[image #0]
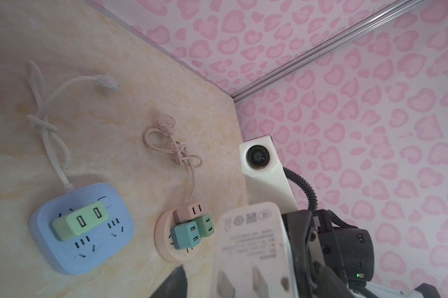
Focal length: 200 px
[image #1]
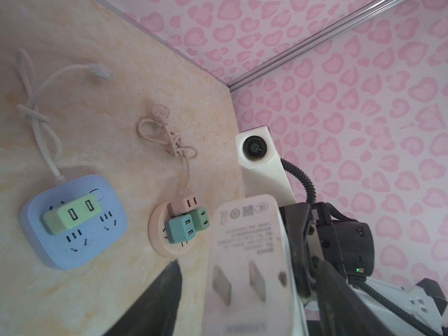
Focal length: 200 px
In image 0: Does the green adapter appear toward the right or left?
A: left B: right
A: left
